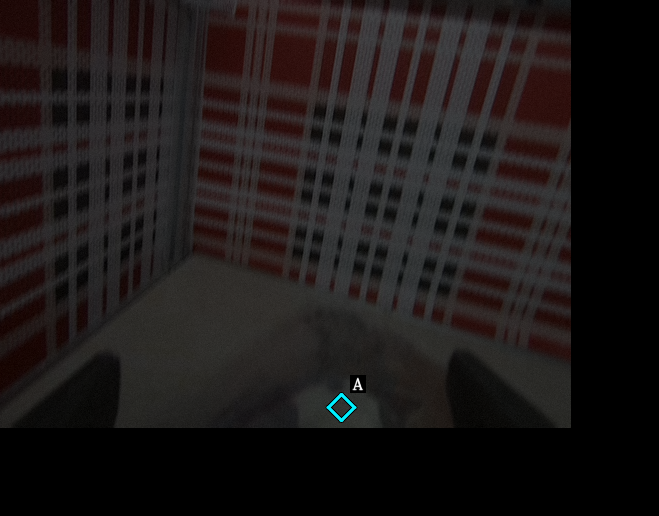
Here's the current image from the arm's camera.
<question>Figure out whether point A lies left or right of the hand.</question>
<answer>For alignment with point A, the direction of travel is right.</answer>
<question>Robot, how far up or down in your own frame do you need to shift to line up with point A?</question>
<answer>Relative to where the jaws point in the wrist view, point A is 7.2 inches down.</answer>
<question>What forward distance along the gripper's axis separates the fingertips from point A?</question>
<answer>To be level with point A, the gripper must still advance 3.9 inches.</answer>
